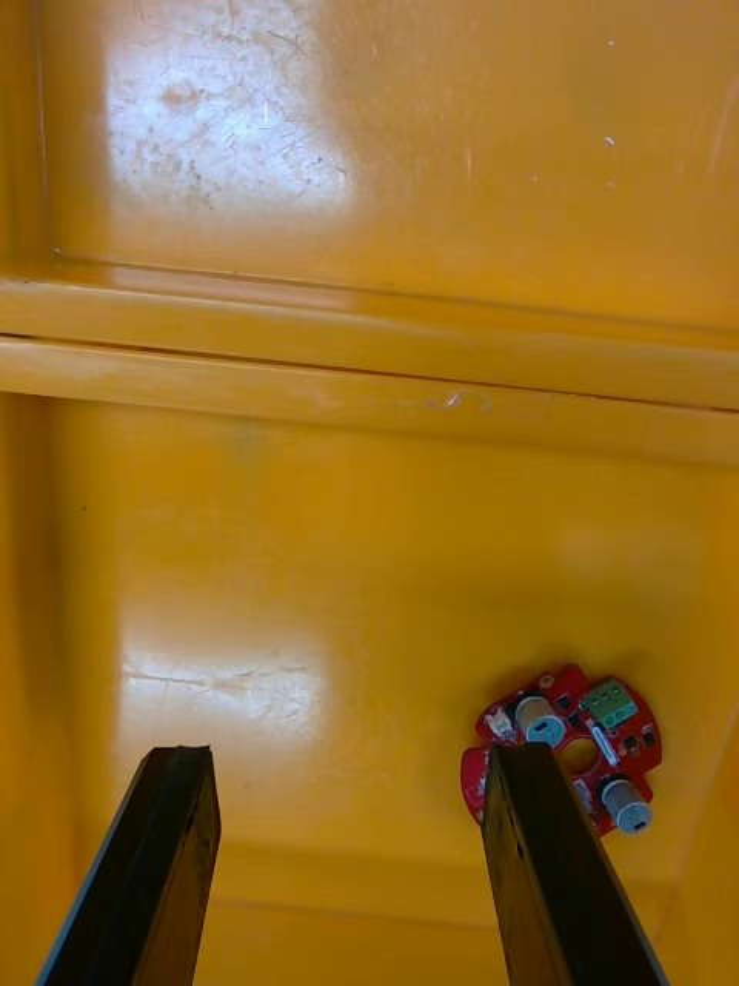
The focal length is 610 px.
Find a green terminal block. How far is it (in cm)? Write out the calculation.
Location: (608, 703)
Opposite edges: (597, 688), (621, 721)
Span in the image = sqrt((621 - 597)^2 + (721 - 688)^2) = 41 px
Actual span: about 1.7 cm
Distance = focal length * actual span / span in the image = 610 * 1.7 / 41 = 25.3 cm
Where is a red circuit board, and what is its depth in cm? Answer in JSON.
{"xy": [638, 744], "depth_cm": 26.2}
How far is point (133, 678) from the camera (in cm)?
27.3
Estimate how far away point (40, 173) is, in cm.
21.1
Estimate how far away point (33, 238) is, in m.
0.213
